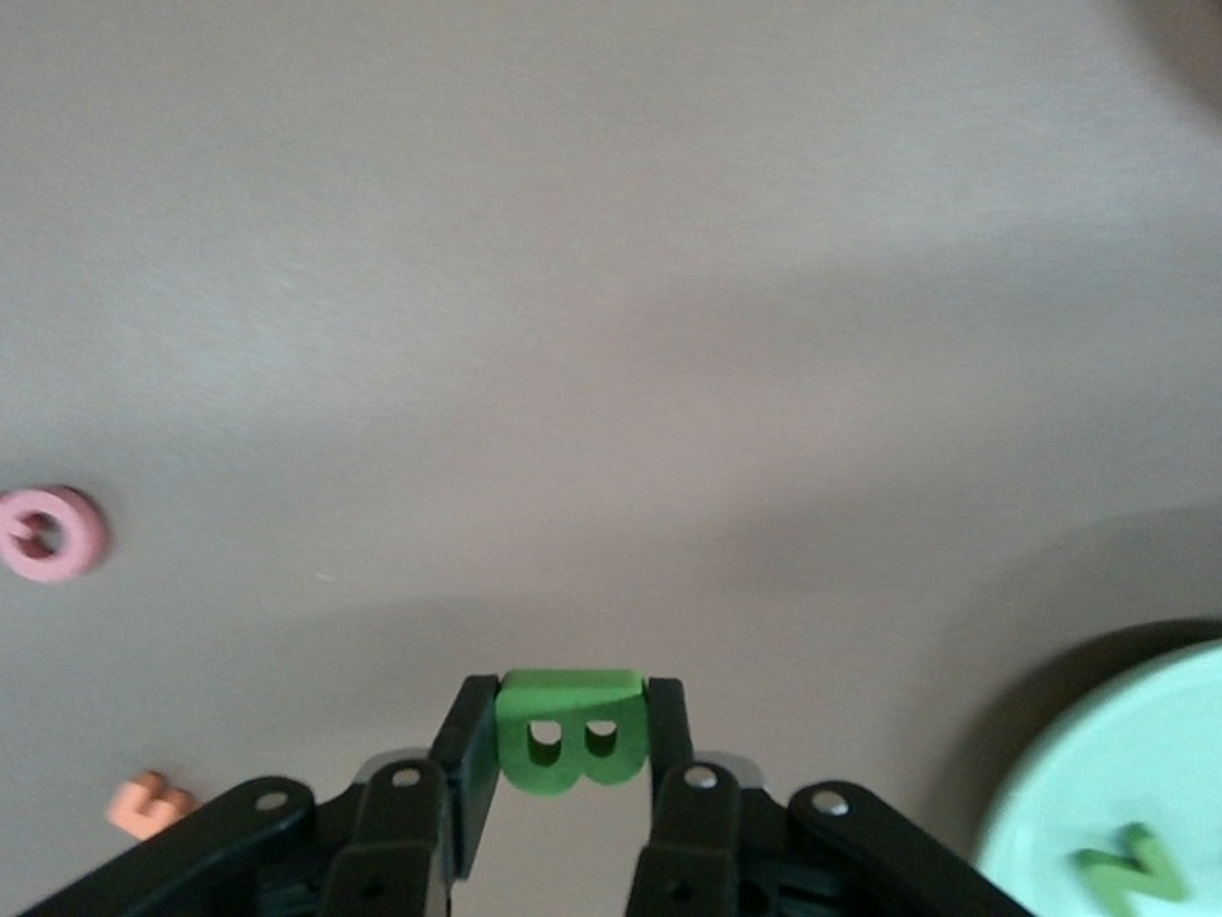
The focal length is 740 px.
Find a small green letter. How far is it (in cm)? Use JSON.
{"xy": [596, 707], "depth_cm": 14.9}
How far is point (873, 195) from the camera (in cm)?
23.3
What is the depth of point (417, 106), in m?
0.229
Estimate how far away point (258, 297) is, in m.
0.241
